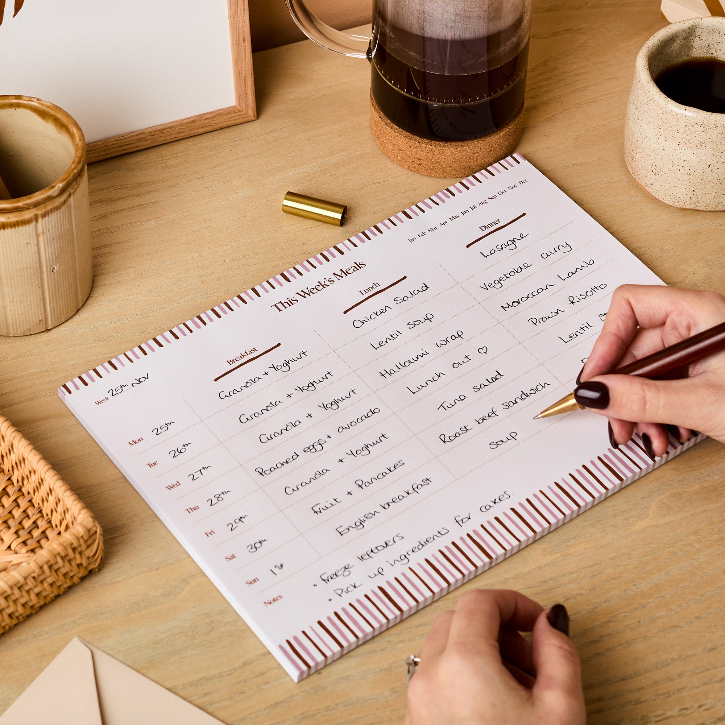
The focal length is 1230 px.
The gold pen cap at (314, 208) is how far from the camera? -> It's roughly 30 inches from the lens.
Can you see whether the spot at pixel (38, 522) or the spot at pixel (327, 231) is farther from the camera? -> The spot at pixel (327, 231) sits farther back.
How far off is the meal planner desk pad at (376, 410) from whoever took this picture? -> That's 27 inches.
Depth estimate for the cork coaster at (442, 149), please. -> The cork coaster at (442, 149) sits about 31 inches away.
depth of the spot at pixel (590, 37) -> Estimated at 35 inches.
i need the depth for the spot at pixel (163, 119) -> Approximately 31 inches.
